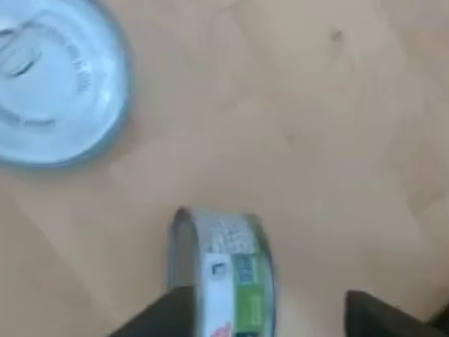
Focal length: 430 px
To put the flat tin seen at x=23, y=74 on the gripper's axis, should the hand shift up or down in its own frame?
up

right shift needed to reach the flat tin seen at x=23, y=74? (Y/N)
N

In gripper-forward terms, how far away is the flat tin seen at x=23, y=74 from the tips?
around 102 millimeters

